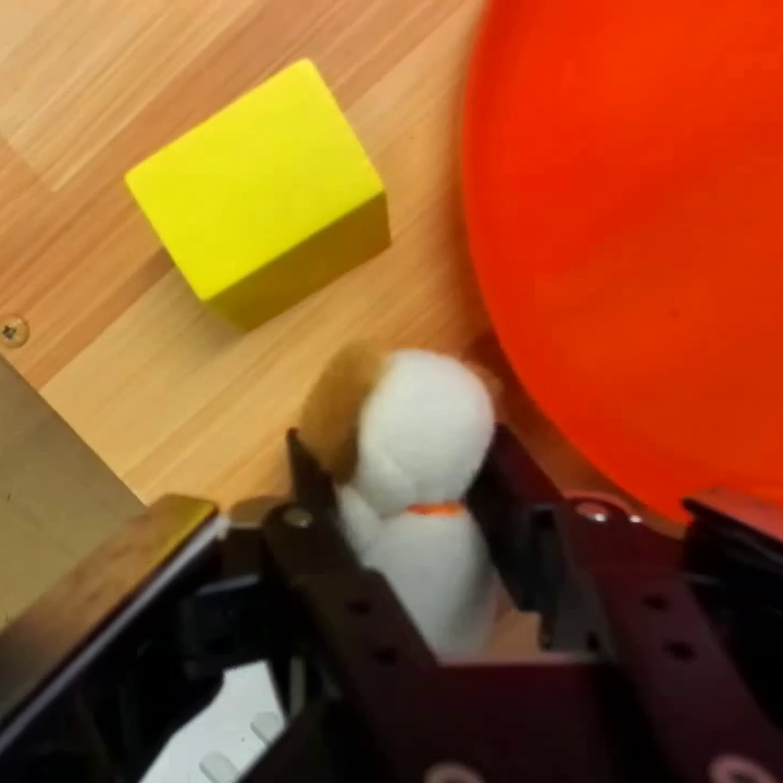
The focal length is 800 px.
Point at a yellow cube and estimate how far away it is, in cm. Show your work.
Pixel: (264, 195)
Edges: (172, 260), (360, 142)
Size in the image = √((360 − 172)² + (260 − 142)²) = 222 px
Actual size ≈ 4.1 cm
Depth = focal length × actual size ÷ size in the image = 800 × 4.1 ÷ 222 = 14.8 cm
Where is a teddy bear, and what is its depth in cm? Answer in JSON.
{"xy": [426, 425], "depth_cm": 14.4}
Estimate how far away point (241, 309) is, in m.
0.168
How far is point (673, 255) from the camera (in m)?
0.182
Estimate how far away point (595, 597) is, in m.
0.097
